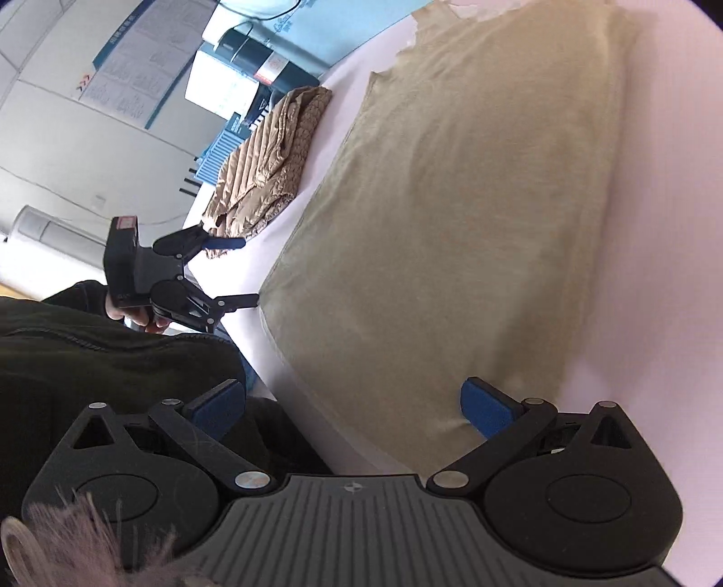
Question: What's the distance to pixel column 176, row 81 from the camera position in cm?
Answer: 180.6 centimetres

Question: What's the distance to the tan garment at column 267, row 166 from the camera position in cm?
Answer: 44.1 centimetres

Question: What's the distance to pixel column 482, row 429 from the camera position in cm?
Answer: 11.1 centimetres

Question: What's the distance to pixel column 636, row 384 from the camera position in cm?
Answer: 9.3 centimetres

Question: What's the distance to pixel column 239, row 395 from the camera position in cm?
Answer: 12.1 centimetres

Question: What's the distance to pixel column 549, row 300 from the camera position in cm?
Answer: 13.2 centimetres

